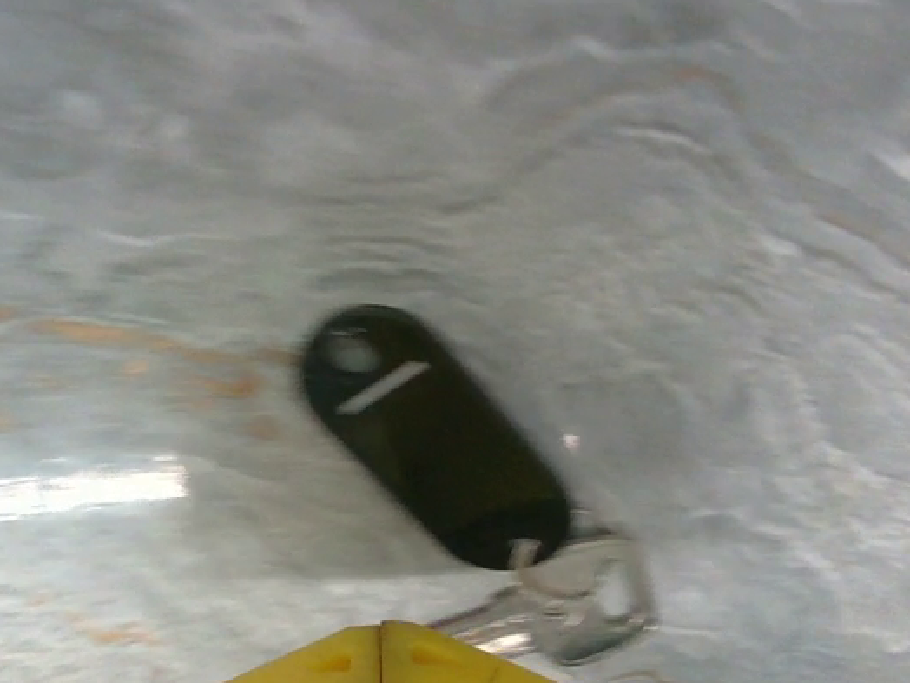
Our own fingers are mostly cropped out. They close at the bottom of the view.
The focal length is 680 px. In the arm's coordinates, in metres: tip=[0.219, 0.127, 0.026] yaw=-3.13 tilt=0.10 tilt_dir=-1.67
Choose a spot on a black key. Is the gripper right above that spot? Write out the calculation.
Black key: pixel (433, 437)
Where the gripper would land: (379, 589)
Error right in the picture ≈ 0.008 m
Error up in the picture ≈ 0.027 m
Picture right, in the arm's axes = (cos(yaw), sin(yaw)) = (cos(-3.13), sin(-3.13)) = (-1.000, -0.012)
Picture up, in the arm's axes = (-sin(yaw), cos(yaw)) = (0.012, -1.000)
Move = error right × picture right + error up × picture up = 0.008 × (-1.000, -0.012) + 0.027 × (0.012, -1.000) = (-0.008, -0.027) m
Goal = tip + move = (0.219, 0.127) + (-0.008, -0.027) = (0.211, 0.100) m
Length of the move = √((-0.008)² + (-0.027)²) = 0.028 m
Lined up (within 0.02 m)? 0.028 ≥ 0.02, so no
